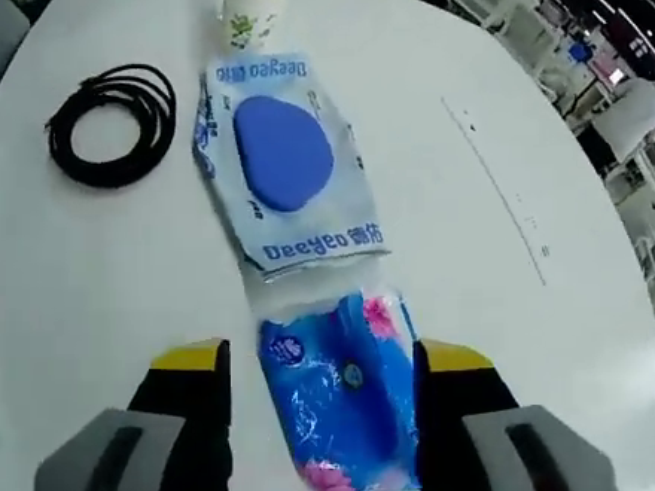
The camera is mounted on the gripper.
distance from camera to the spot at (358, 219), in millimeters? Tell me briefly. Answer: The spot at (358, 219) lies at roughly 236 mm from the camera.
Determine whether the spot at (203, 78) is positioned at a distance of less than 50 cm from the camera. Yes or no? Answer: yes
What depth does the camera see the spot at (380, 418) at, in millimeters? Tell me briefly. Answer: From the viewpoint of this photo, the spot at (380, 418) is 164 mm away.
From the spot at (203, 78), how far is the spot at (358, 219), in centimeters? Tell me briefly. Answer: The Euclidean distance from the spot at (203, 78) to the spot at (358, 219) measures 20.2 cm.
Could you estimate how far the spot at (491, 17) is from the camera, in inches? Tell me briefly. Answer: The spot at (491, 17) has a depth from the camera of 76.0 in.
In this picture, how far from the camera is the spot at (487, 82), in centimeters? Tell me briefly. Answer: Relative to the camera, the spot at (487, 82) sits at a depth of 52.1 cm.
